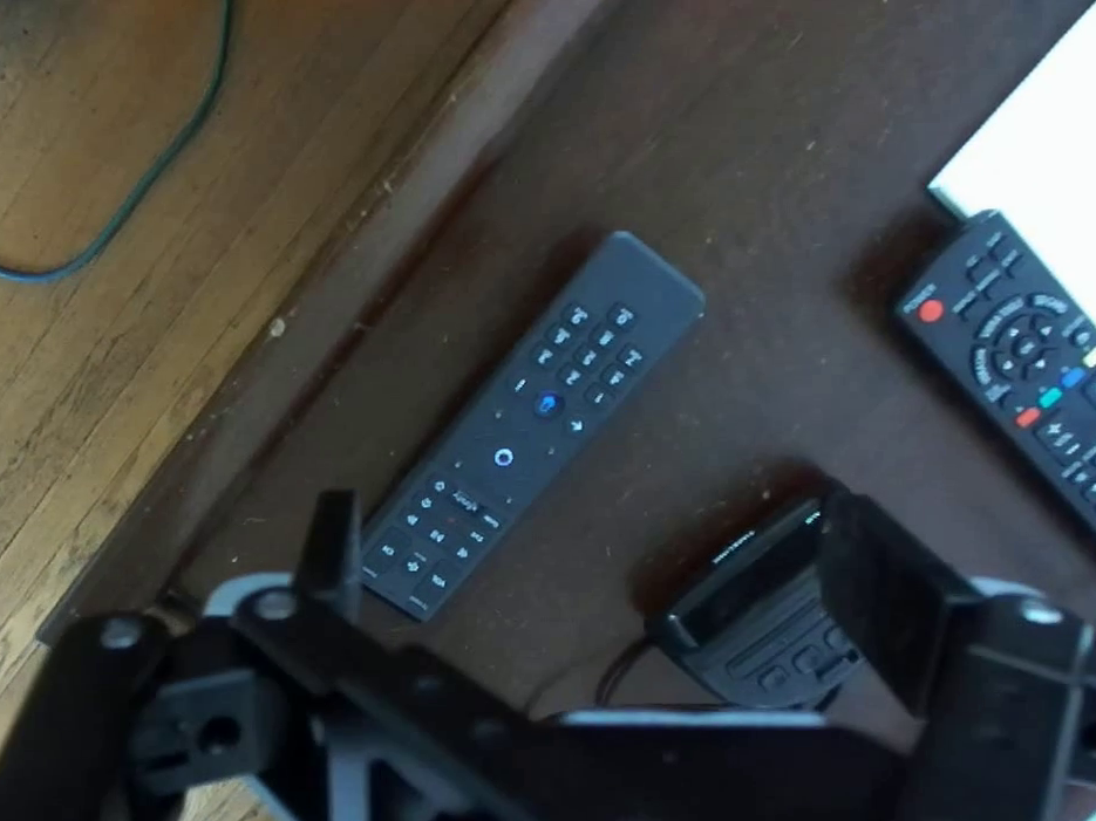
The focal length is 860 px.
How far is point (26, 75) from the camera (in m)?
0.91
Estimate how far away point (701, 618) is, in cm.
35.6
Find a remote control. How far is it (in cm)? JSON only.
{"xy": [630, 306], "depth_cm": 31.8}
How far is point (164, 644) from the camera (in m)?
0.11
